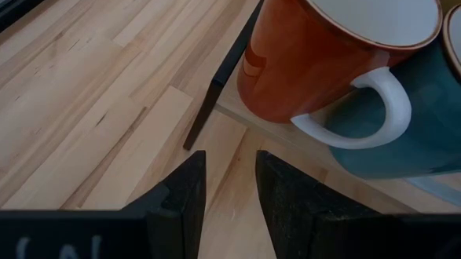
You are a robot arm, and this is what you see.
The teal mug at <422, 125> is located 11.3 cm from the end effector's fingertips.
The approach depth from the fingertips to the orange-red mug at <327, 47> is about 3.4 cm.
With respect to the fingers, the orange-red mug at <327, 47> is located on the right.
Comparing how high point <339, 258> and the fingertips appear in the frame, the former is lower.
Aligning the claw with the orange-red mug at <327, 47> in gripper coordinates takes 4.8 cm right and 4.6 cm up.
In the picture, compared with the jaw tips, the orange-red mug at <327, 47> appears higher.
